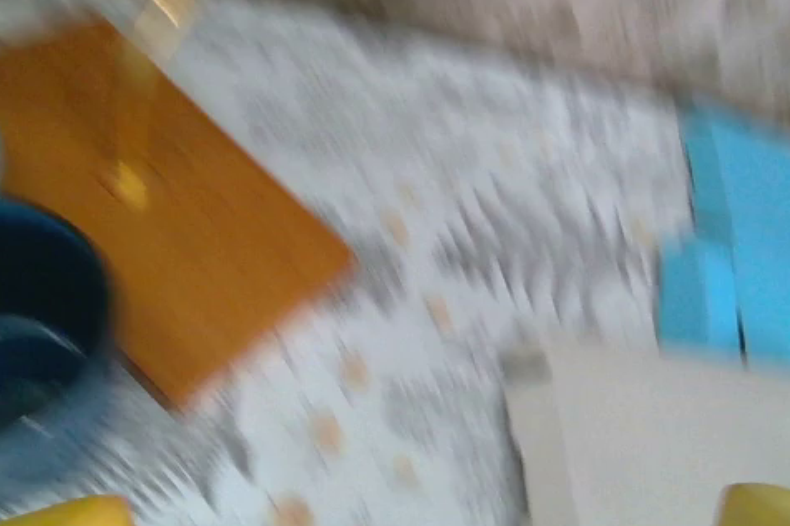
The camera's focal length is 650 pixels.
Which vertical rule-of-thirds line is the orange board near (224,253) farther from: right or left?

Right

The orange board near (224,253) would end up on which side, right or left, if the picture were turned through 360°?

Left

